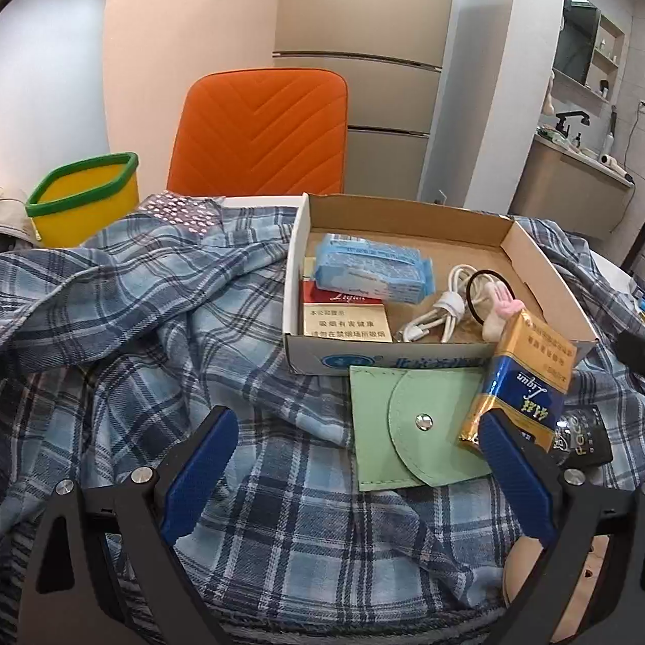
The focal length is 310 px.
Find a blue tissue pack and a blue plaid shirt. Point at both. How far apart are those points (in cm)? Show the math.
Blue tissue pack: at (352, 265), depth ≈ 20.1 cm
Blue plaid shirt: at (89, 358), depth ≈ 12.4 cm
Difference across the image ≈ 15.4 cm
Depth difference = 20.1 − 12.4 = 7.7 cm
Distance = √(difference across the image² + depth difference²) = √(15.4² + 7.7²) = 17.2 cm
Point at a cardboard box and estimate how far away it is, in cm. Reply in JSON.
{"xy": [452, 235], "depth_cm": 32.9}
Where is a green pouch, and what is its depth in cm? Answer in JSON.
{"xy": [398, 454], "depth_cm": 15.0}
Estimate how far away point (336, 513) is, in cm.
13.9
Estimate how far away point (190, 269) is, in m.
0.23
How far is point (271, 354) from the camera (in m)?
0.21
